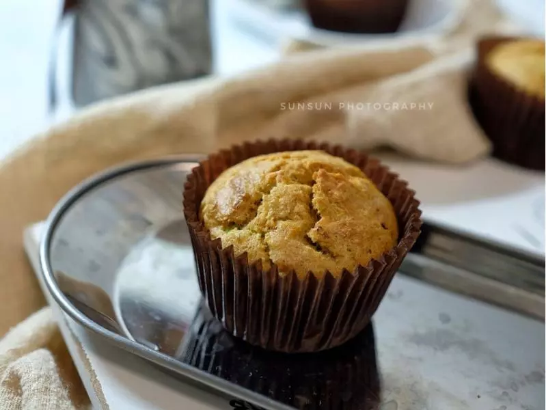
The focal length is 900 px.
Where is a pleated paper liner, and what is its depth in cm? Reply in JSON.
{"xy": [288, 294], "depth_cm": 25.6}
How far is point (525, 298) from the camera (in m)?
0.30
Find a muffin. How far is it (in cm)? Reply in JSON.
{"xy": [296, 240], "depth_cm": 25.9}
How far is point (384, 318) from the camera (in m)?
0.29
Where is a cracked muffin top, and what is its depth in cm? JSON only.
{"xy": [300, 212], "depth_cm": 26.4}
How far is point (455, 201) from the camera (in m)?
0.35
